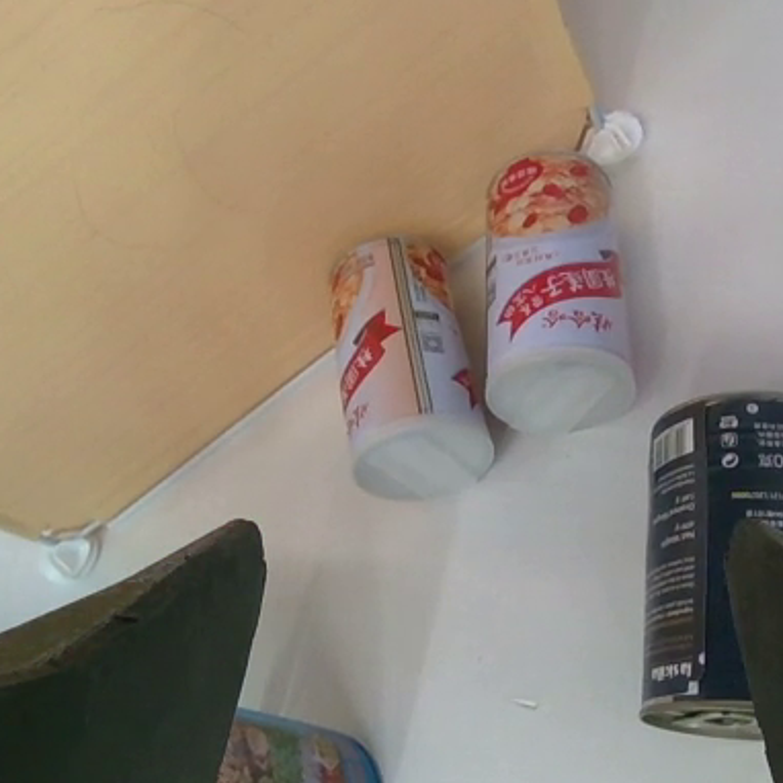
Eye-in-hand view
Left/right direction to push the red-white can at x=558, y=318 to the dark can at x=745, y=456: right.
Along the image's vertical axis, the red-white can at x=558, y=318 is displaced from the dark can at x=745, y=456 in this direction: up.
